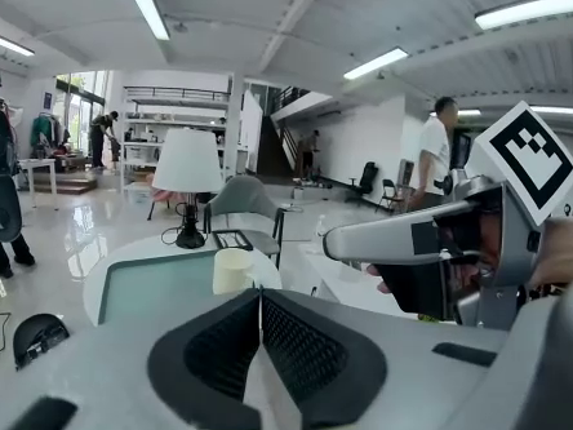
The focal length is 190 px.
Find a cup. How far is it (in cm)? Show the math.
Pixel: (234, 264)
Edge pixels: (213, 271), (251, 271)
Size in pixels = 251 - 213 = 38 px
Real size ≈ 7.5 cm
Depth = focal length * real size / size in pixels = 190 * 7.5 / 38 = 37.5 cm
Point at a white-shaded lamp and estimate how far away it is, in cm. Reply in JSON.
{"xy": [187, 165], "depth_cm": 49.9}
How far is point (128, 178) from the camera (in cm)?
335.8
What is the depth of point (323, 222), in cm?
111.4
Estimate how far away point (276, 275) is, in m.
0.498
